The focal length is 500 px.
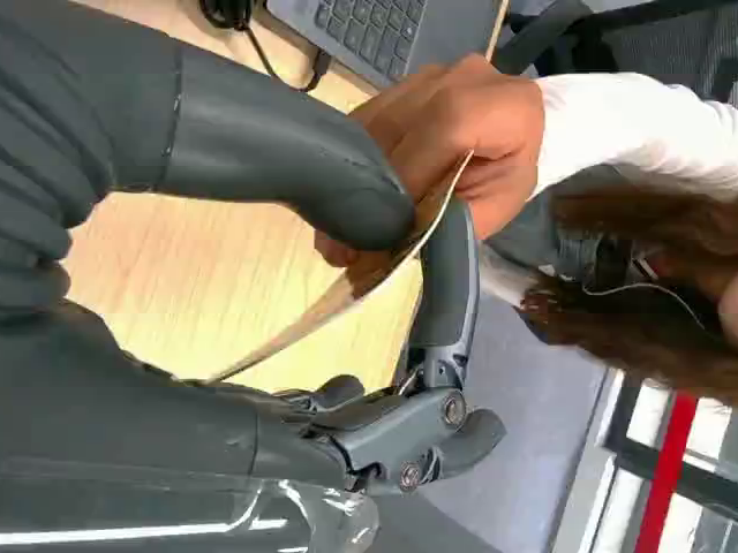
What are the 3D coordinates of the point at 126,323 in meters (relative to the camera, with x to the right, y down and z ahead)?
(-0.171, 0.033, 0.367)

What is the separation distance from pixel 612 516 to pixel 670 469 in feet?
8.553

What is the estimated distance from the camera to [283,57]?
0.393m

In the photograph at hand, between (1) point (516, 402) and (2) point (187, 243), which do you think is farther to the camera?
(1) point (516, 402)

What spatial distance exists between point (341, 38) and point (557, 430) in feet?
9.390

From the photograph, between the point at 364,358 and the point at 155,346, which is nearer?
the point at 155,346

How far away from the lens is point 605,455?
3.132 metres

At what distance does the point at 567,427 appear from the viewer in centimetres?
290.0

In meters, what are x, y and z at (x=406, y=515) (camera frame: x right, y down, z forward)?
(0.096, 0.605, 1.246)

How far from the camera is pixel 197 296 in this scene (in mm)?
397

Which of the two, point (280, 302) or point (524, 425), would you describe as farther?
point (524, 425)

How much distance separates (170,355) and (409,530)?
99.1cm

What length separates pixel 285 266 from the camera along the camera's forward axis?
0.442m

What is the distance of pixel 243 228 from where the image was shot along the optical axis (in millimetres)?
407

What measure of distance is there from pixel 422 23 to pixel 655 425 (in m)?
3.526

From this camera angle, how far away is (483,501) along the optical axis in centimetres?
239.2

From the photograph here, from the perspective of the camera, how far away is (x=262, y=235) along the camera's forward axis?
419mm

